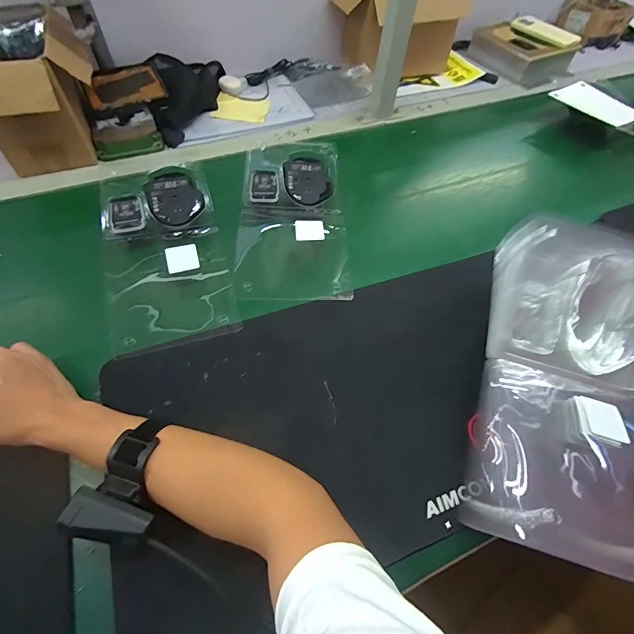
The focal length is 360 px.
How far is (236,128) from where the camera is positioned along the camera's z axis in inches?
28.33

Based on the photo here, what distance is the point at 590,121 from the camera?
30.03 inches

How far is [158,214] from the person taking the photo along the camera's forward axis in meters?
0.528

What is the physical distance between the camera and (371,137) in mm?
716

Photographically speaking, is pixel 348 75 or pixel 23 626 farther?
pixel 348 75

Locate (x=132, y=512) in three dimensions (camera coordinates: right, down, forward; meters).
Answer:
(-0.156, 0.165, 0.303)

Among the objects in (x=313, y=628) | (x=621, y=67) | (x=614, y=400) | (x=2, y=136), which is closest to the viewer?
(x=313, y=628)

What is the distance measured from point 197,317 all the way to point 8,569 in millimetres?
306

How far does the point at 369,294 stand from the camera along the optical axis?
0.471 m

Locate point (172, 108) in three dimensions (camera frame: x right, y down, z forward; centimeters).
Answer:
(-27.2, -39.3, 67.1)

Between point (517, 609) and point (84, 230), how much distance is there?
122.0cm

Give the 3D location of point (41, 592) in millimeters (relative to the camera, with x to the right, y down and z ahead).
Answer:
(-244, 244, 317)

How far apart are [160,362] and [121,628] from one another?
0.244 m

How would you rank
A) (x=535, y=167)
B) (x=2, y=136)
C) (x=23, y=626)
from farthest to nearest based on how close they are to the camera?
(x=535, y=167)
(x=2, y=136)
(x=23, y=626)

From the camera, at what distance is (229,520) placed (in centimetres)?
30.1

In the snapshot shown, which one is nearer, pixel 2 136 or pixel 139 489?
pixel 139 489

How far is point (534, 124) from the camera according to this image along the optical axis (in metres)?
0.778

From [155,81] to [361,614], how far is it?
0.831 meters

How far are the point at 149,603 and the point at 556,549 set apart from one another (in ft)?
1.255

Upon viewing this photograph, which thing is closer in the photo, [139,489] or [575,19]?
[139,489]

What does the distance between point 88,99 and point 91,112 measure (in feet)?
0.076

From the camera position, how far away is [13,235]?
0.580 metres

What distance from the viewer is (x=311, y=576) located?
0.736 feet
